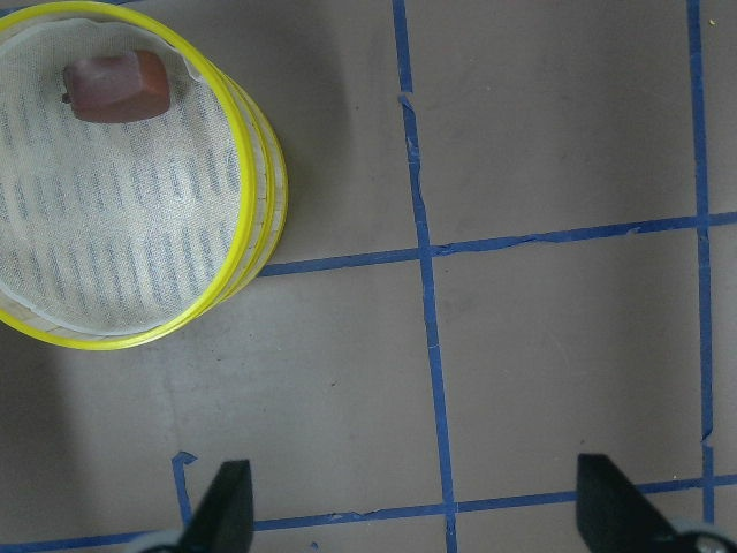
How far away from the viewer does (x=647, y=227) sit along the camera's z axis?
450mm

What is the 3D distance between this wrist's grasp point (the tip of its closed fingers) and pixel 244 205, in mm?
219

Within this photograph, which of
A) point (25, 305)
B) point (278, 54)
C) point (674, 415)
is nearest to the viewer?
point (25, 305)

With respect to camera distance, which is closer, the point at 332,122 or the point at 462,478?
the point at 332,122

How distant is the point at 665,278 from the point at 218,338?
389 mm

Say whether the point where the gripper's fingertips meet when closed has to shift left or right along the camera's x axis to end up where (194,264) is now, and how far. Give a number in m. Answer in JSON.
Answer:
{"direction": "left", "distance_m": 0.136}

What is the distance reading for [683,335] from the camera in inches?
18.20

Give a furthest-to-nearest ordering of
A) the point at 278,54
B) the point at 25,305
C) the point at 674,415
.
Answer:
the point at 674,415 > the point at 278,54 > the point at 25,305

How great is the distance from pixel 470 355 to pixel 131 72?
1.099ft

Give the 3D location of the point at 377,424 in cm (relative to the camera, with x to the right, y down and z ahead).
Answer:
(0.6, 13.3, 48.0)

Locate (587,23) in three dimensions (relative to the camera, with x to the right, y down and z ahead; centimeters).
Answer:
(17.4, -20.3, 42.8)

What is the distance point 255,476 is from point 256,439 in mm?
36

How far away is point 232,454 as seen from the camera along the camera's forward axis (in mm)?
488

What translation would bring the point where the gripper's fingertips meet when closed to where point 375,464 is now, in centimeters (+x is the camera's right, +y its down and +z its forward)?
(-0.7, 11.3, 32.5)

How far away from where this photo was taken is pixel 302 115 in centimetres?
44.4

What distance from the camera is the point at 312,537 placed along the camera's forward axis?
0.497 metres

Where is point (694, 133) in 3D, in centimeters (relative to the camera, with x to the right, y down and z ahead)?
(26.6, -11.8, 43.8)

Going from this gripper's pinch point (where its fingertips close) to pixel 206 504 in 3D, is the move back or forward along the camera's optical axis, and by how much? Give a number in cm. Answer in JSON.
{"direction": "back", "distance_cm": 3.9}

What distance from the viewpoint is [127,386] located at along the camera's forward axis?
481mm

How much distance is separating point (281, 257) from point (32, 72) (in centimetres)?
21.9

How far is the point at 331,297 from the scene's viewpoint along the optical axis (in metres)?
0.465

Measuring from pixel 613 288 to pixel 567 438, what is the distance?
0.457 feet

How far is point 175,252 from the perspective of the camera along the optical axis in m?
0.376

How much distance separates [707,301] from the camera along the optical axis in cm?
45.7

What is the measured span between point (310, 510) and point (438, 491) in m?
0.119

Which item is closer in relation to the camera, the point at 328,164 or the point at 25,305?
the point at 25,305

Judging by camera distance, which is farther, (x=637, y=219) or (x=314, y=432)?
(x=314, y=432)
